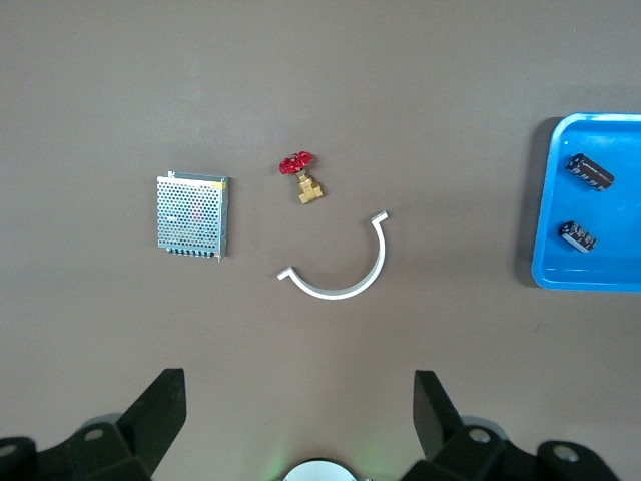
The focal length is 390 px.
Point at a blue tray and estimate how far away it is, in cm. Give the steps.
Position in the image: (608, 137)
Endpoints: (586, 113), (586, 290)
Size in pixels = 290 - 113 = 177 px
Actual size: about 26.6 cm
Distance from the camera = focal length * actual size / size in pixels = 390 * 26.6 / 177 = 58.6 cm
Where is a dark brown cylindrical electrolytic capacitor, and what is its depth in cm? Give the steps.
Position in the image: (584, 167)
Endpoints: (570, 158), (609, 186)
Size in pixels = sqrt((609 - 570)^2 + (186 - 158)^2) = 48 px
Actual size: about 7.0 cm
Distance from the camera = focal length * actual size / size in pixels = 390 * 7.0 / 48 = 56.9 cm
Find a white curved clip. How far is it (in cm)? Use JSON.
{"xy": [355, 290], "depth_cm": 62.6}
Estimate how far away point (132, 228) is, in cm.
63.9
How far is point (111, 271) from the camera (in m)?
0.66
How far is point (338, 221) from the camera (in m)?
0.62
